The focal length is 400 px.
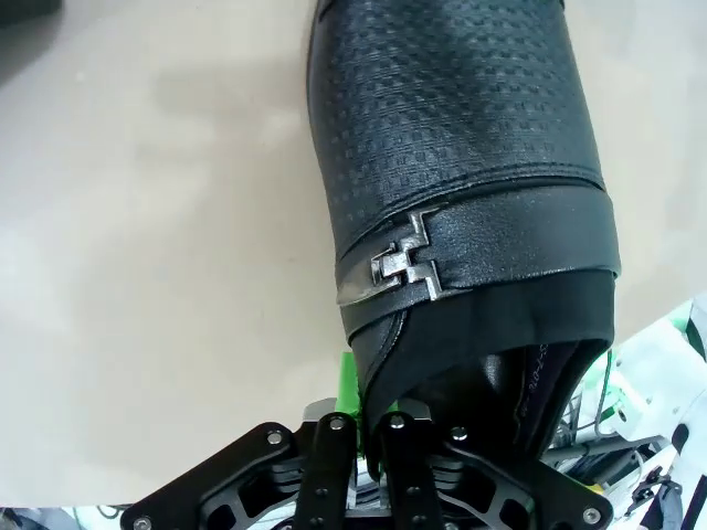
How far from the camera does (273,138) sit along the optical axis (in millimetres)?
166

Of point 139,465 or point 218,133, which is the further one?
point 139,465

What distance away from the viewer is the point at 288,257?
0.626 feet

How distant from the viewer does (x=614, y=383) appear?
45.7 cm

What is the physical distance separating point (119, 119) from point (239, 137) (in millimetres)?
57

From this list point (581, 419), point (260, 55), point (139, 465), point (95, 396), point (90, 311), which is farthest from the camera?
point (581, 419)

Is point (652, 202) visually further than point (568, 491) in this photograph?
Yes

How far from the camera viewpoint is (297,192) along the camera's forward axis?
0.585 ft

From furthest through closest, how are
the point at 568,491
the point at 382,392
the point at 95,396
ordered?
the point at 95,396 > the point at 382,392 > the point at 568,491

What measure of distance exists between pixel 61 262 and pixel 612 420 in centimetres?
67.9

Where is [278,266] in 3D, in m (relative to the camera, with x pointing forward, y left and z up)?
(0.192, 0.036, 0.000)

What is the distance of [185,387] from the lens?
0.212 m

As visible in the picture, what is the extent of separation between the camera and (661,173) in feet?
0.680

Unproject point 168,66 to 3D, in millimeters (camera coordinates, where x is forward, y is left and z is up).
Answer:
(144, 79, 86)

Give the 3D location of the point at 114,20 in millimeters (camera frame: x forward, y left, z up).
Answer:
(129, 105, 109)

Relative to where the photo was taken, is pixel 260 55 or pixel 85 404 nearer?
pixel 260 55

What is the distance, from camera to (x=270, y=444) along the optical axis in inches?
3.83

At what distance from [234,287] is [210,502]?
0.126m

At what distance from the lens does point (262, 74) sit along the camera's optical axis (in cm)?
15.4

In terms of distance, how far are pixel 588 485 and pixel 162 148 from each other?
82.7cm

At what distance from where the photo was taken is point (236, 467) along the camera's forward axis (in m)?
0.088

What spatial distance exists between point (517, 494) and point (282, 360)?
0.158 m

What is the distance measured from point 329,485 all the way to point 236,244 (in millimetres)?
129
